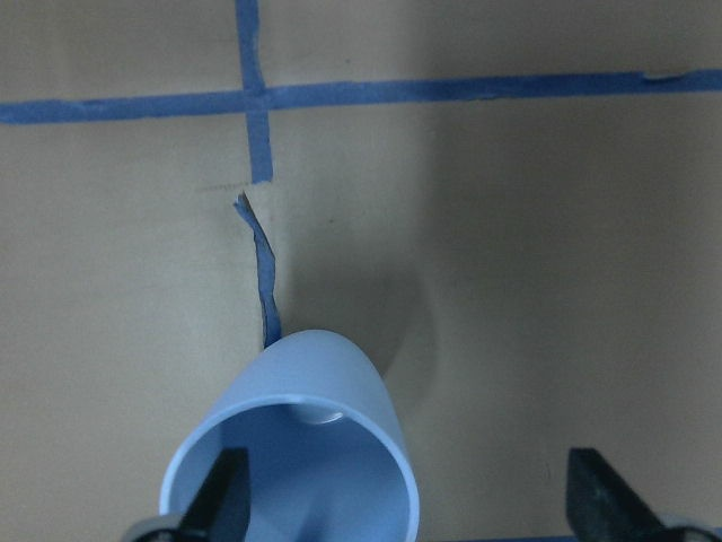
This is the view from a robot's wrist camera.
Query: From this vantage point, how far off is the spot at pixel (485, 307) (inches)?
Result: Approximately 10.1 in
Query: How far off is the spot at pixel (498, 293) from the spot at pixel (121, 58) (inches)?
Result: Approximately 8.0 in
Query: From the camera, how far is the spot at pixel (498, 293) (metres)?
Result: Approximately 0.255 m
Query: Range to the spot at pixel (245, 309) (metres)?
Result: Approximately 0.256 m
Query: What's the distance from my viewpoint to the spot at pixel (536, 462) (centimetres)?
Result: Approximately 27.3 cm
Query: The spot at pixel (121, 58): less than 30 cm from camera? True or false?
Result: True
